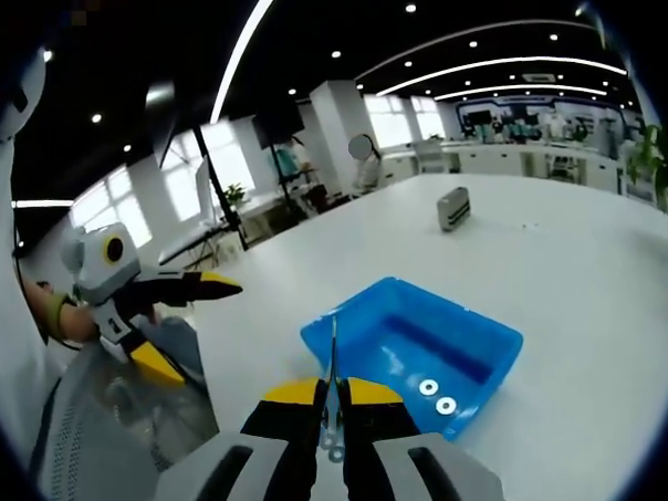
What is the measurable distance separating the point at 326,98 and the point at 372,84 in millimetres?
1562

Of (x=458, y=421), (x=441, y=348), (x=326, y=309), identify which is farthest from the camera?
(x=326, y=309)

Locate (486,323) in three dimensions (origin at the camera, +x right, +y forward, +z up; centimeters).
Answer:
(12.3, 15.3, -5.7)

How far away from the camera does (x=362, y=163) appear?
2.11 metres

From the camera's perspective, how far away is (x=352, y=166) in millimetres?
4051

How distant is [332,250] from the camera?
0.52m

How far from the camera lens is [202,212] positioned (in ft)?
2.89

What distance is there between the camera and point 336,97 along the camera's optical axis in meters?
3.56

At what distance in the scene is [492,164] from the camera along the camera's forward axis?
2.00 m

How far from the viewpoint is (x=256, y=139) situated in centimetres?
411.0

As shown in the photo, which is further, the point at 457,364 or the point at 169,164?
the point at 169,164

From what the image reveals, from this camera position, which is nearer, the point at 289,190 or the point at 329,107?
the point at 289,190

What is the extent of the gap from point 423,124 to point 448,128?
106.5cm

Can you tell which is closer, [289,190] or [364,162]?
[364,162]

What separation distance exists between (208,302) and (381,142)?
5478mm

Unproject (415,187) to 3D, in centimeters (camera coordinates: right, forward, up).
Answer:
(33.2, 89.6, 26.1)

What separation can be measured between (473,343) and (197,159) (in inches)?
182.11

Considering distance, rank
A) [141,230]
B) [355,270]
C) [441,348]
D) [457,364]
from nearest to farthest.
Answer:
[457,364]
[441,348]
[355,270]
[141,230]

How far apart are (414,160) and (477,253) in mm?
3028

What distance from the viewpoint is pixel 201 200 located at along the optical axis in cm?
86.4

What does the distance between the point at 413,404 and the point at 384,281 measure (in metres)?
0.14

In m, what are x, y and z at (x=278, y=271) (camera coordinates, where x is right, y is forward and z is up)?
(-0.123, 0.504, -0.046)

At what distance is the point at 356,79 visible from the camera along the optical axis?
3774mm
